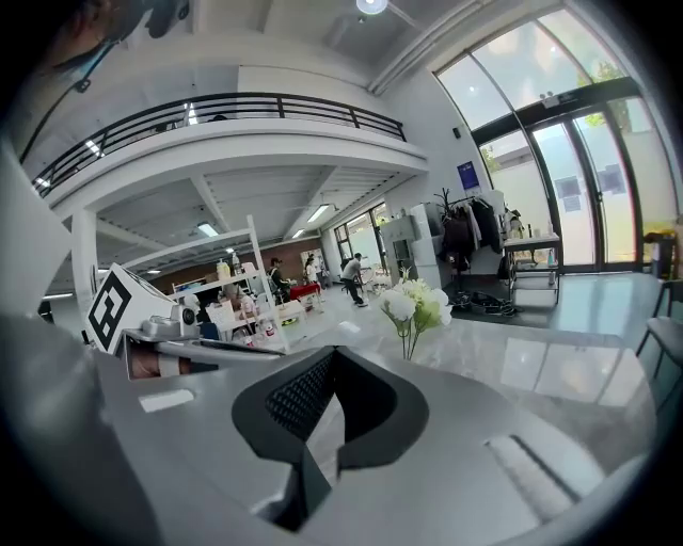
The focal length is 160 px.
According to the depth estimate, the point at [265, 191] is 2.7 m from the camera.
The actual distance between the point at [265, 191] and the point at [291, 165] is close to 0.8 m.
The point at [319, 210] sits 3.8 m from the camera.
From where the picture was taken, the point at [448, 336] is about 0.5 m away.
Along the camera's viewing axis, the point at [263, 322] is 1.7 m out.
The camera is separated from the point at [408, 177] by 3.2 m.
